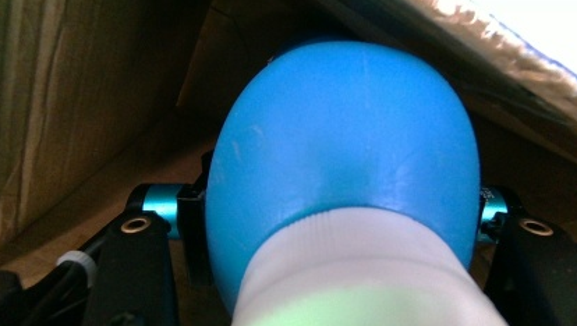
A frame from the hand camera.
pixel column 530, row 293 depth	2.6 inches
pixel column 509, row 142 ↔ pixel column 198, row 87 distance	8.9 inches
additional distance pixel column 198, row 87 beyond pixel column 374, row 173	5.3 inches
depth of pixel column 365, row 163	2.8 inches
